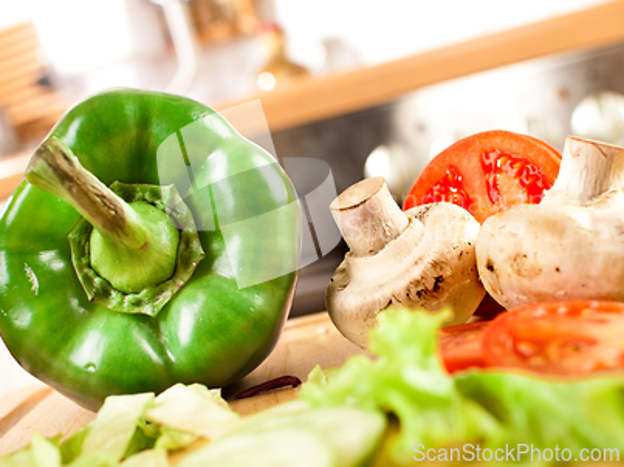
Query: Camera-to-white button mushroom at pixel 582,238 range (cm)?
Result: about 26.8 centimetres
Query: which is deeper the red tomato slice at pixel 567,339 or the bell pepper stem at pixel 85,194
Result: the bell pepper stem
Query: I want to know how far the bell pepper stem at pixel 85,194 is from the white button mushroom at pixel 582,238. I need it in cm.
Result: about 13.2 centimetres
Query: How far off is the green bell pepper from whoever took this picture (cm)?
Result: about 30.1 centimetres
